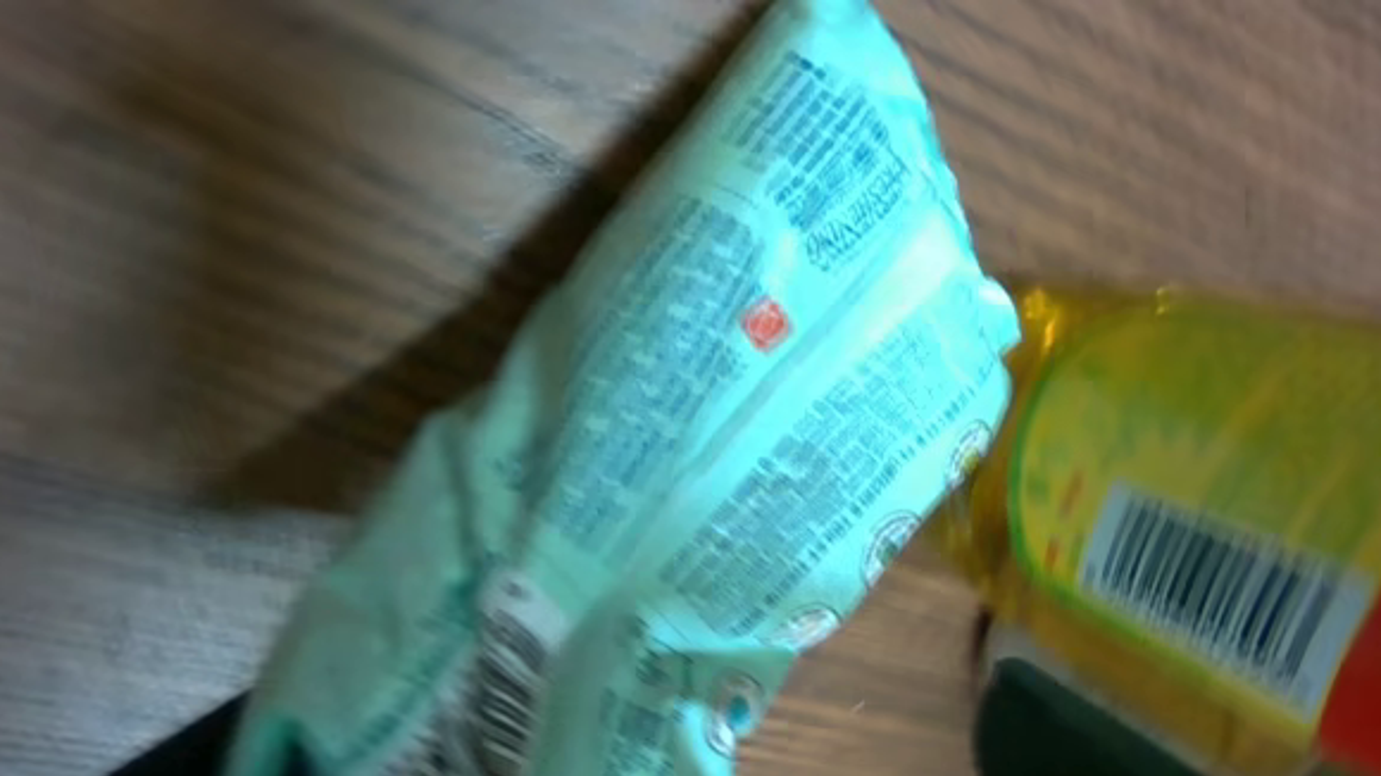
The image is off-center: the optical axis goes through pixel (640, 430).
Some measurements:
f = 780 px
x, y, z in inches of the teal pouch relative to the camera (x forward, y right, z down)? (3.5, 0.0, 0.4)
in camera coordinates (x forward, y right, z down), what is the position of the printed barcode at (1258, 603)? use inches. (3.5, 2.9, 0.8)
